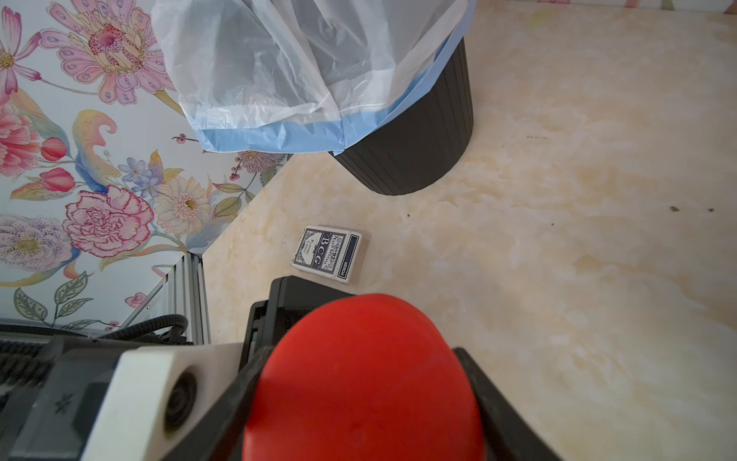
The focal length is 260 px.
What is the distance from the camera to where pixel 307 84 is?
19.2 centimetres

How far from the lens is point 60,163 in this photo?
0.427 m

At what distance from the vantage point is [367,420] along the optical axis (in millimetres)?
66

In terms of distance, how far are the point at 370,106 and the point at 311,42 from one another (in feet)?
0.189

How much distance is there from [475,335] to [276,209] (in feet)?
1.297

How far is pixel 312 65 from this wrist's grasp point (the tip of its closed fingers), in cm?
17.7

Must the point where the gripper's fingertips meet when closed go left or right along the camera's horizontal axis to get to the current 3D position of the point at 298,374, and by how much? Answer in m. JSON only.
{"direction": "left", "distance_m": 0.018}

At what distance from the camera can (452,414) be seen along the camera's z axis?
6.7cm

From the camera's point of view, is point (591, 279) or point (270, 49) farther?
point (591, 279)

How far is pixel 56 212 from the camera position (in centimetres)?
46.0

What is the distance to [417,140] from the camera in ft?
0.868

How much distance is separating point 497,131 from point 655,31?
0.555 ft

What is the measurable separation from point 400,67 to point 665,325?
0.837 feet

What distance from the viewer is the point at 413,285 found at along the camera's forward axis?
0.966ft

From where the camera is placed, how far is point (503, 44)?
0.368 meters

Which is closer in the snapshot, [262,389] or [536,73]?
[262,389]

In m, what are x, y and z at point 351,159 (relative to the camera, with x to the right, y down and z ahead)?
(-0.009, -0.066, 0.297)

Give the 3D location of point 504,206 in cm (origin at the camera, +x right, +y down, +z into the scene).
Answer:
(15.6, -1.5, 27.7)

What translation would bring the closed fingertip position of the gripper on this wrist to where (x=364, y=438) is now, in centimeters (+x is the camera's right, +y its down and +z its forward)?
(0.0, 0.0, -3.1)

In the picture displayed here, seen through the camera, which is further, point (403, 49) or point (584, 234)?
point (584, 234)

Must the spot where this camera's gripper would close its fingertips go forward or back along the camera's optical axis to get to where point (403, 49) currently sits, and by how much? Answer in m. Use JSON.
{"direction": "forward", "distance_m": 0.076}

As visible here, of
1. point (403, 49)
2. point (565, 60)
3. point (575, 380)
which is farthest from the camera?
point (565, 60)

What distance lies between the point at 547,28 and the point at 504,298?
33.9 cm

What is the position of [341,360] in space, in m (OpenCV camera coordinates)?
(-0.005, 0.037, 0.073)

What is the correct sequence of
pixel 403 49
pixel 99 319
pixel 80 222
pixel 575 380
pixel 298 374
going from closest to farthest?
pixel 298 374 < pixel 403 49 < pixel 575 380 < pixel 80 222 < pixel 99 319

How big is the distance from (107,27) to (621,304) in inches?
26.71

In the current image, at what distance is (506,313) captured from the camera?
0.237 m
